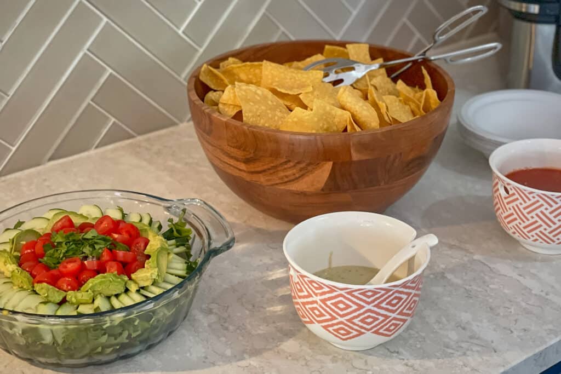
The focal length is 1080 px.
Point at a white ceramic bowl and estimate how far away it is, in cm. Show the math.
Pixel: (351, 301)
Opposite edges: (318, 216), (388, 339)
Apparent size = sqrt((388 - 318)^2 + (339 - 216)^2) = 142 px
Actual size ≈ 14.2 cm
Distance = focal length * actual size / apparent size = 1080 * 14.2 / 142 = 108.0 cm
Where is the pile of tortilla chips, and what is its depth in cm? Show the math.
Pixel: (313, 96)
Opposite edges: (199, 77), (438, 101)
Apparent size = sqrt((438 - 199)^2 + (101 - 77)^2) = 240 px
Actual size ≈ 28.4 cm
Distance = focal length * actual size / apparent size = 1080 * 28.4 / 240 = 127.8 cm
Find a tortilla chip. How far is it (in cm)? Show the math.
Pixel: (318, 119)
Opposite edges: (281, 124), (350, 117)
Apparent size = sqrt((350 - 281)^2 + (124 - 117)^2) = 69 px
Actual size ≈ 7.9 cm
Distance = focal length * actual size / apparent size = 1080 * 7.9 / 69 = 123.7 cm
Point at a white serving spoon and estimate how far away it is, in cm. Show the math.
Pixel: (402, 258)
Opposite edges: (367, 284), (433, 234)
Apparent size = sqrt((433 - 367)^2 + (284 - 234)^2) = 83 px
Actual size ≈ 8.3 cm
Distance = focal length * actual size / apparent size = 1080 * 8.3 / 83 = 108.0 cm
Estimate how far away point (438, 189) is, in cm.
139.4
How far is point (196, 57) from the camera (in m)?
1.57
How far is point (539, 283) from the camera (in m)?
1.19
